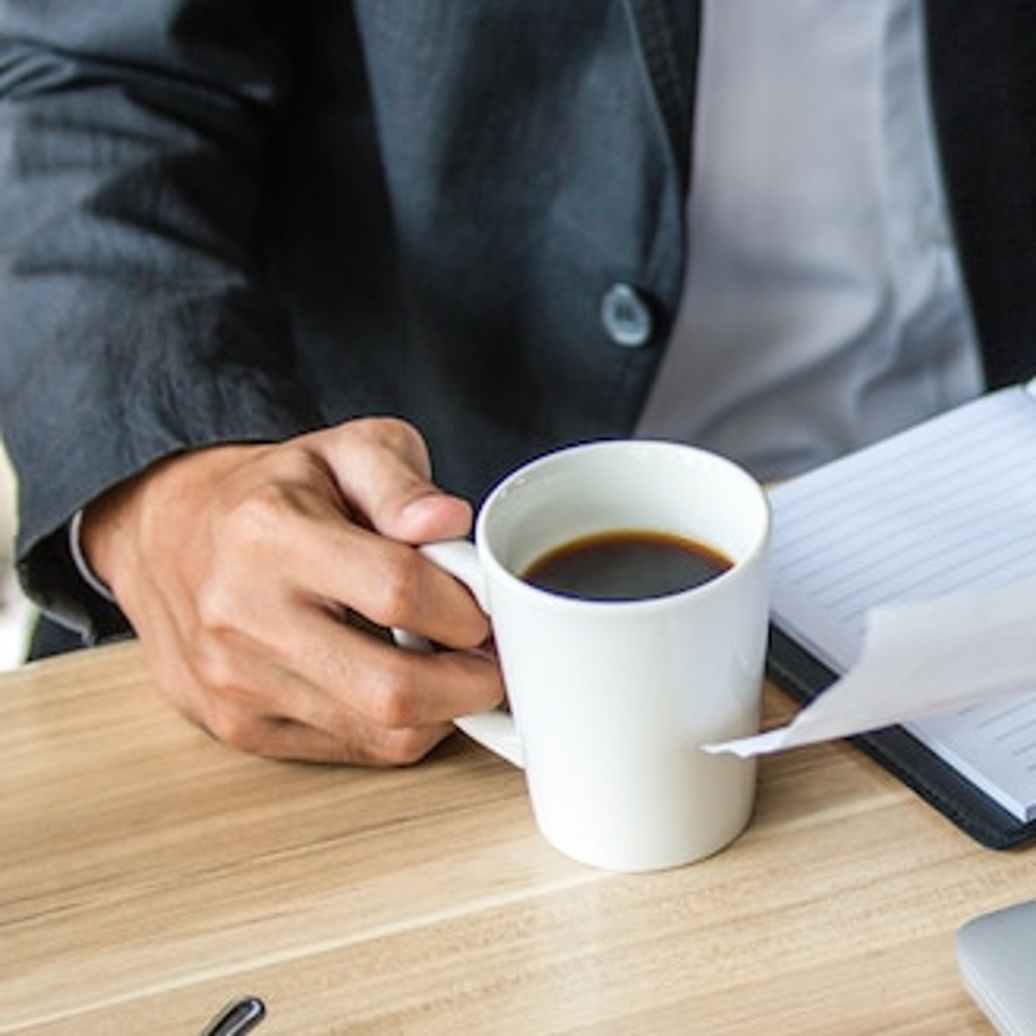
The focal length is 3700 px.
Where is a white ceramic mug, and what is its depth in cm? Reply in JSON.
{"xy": [625, 656], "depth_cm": 90.7}
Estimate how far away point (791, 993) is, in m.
0.926
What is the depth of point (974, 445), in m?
1.097
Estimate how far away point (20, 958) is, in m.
0.938
